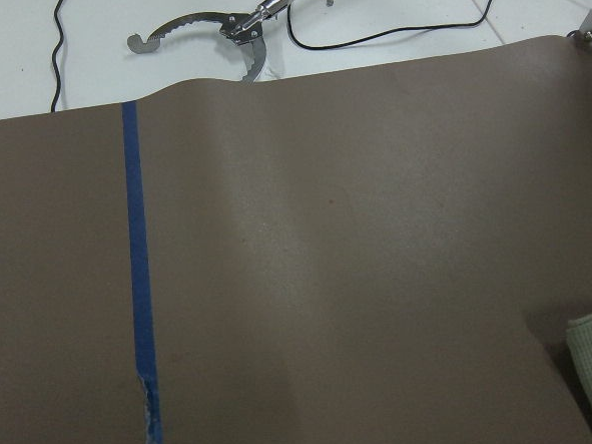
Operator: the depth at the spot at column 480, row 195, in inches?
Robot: 11.9
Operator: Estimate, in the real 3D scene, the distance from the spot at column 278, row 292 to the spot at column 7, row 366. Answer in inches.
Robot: 5.8
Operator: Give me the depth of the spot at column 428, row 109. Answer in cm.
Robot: 34.1
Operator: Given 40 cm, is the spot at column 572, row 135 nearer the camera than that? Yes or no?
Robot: Yes
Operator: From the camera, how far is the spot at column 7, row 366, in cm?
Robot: 24.5
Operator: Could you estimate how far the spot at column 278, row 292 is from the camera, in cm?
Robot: 26.7
